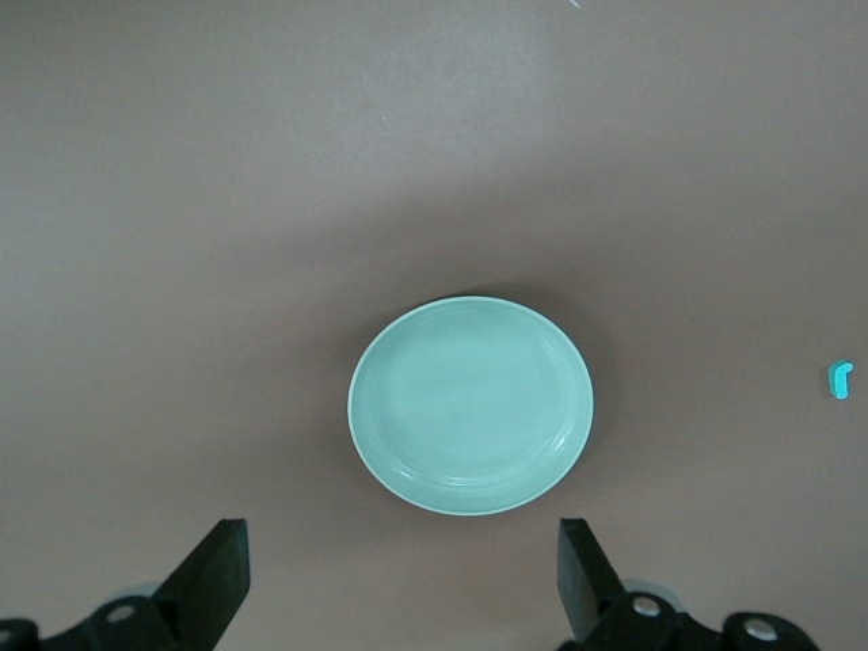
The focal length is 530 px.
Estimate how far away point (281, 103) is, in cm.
37.1
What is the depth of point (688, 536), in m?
0.495
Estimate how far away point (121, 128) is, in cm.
37.6
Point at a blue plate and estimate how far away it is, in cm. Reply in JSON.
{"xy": [471, 406], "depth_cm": 44.4}
